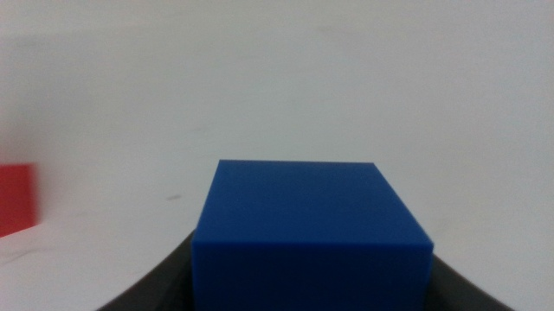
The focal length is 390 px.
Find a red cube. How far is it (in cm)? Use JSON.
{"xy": [17, 200], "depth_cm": 28.7}
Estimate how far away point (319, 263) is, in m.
0.10
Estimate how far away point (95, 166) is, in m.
0.31
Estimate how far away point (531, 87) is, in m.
0.32
